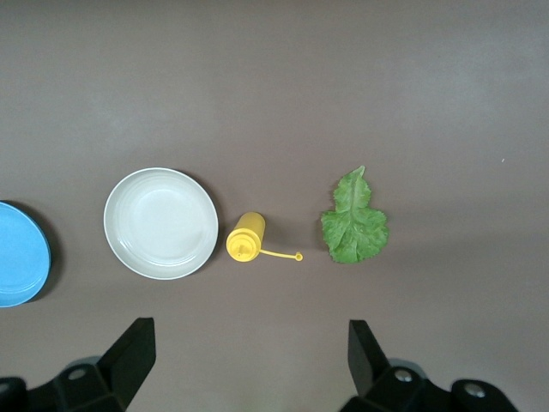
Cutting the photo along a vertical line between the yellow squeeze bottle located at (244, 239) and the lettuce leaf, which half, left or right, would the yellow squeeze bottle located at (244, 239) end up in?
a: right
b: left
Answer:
b
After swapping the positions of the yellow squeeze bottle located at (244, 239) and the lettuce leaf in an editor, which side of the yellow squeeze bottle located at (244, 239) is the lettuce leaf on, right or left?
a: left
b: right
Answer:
a
